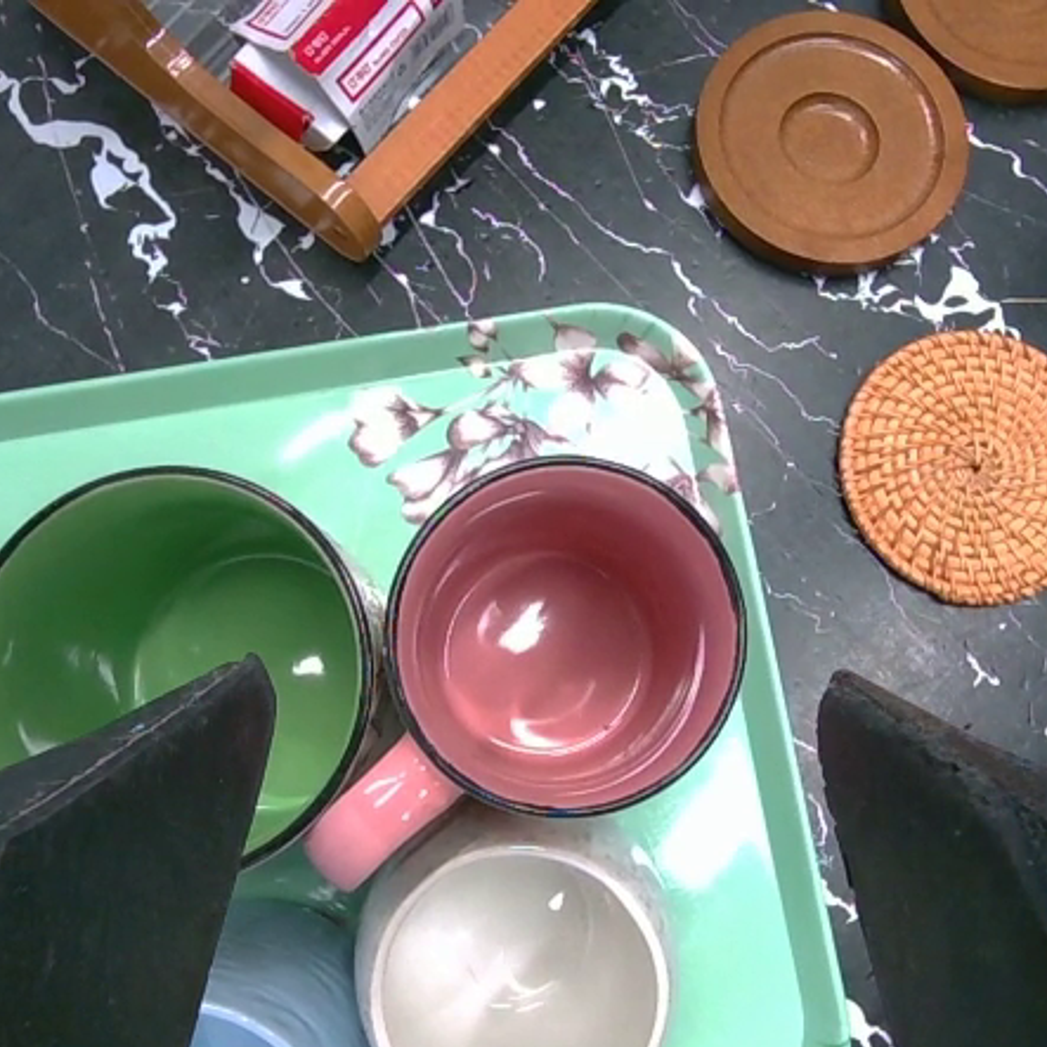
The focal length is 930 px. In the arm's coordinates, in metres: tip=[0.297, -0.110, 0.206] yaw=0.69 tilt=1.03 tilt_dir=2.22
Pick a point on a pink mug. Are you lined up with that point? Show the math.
Pink mug: at (563, 639)
Spot straight below the gripper: (510, 706)
Gap right in the picture ≈ 0.020 m
Gap up in the picture ≈ 0.024 m
Picture right, in the arm's axes = (cos(yaw), sin(yaw)) = (cos(0.69), sin(0.69)) = (0.771, 0.637)
Picture up, in the arm's axes = (-sin(yaw), cos(yaw)) = (-0.637, 0.771)
Move = gap right × picture right + gap up × picture up = 0.020 × (0.771, 0.637) + 0.024 × (-0.637, 0.771) = (0.000, 0.031) m
Target = tip + move = (0.297, -0.110) + (0.000, 0.031) = (0.297, -0.079) m
Distance to move = √(0.000² + 0.031²) = 0.031 m
Lined up (within 0.02 m)? 0.031 ≥ 0.02, so no
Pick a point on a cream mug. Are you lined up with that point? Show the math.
Cream mug: at (516, 982)
Spot straight below the gripper: (510, 706)
Gap right in the picture ≈ 0.003 m
Gap up in the picture ≈ -0.092 m
Picture right, in the arm's axes = (cos(yaw), sin(yaw)) = (cos(0.69), sin(0.69)) = (0.771, 0.637)
Picture up, in the arm's axes = (-sin(yaw), cos(yaw)) = (-0.637, 0.771)
Move = gap right × picture right + gap up × picture up = 0.003 × (0.771, 0.637) + (-0.092) × (-0.637, 0.771) = (0.061, -0.069) m
Target = tip + move = (0.297, -0.110) + (0.061, -0.069) = (0.358, -0.179) m
Distance to move = √(0.061² + (-0.069)²) = 0.092 m
Lined up (within 0.02 m)? 0.092 ≥ 0.02, so no
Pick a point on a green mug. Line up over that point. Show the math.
Green mug: at (166, 627)
Spot straight below the gripper: (510, 706)
Gap right in the picture ≈ -0.118 m
Gap up in the picture ≈ 0.026 m
Picture right, in the arm's axes = (cos(yaw), sin(yaw)) = (cos(0.69), sin(0.69)) = (0.771, 0.637)
Picture up, in the arm's axes = (-sin(yaw), cos(yaw)) = (-0.637, 0.771)
Move = gap right × picture right + gap up × picture up = -0.118 × (0.771, 0.637) + 0.026 × (-0.637, 0.771) = (-0.108, -0.055) m
Target = tip + move = (0.297, -0.110) + (-0.108, -0.055) = (0.189, -0.165) m
Distance to move = √((-0.108)² + (-0.055)²) = 0.121 m
Already lined up (within 0.02 m)? 0.121 ≥ 0.02, so no
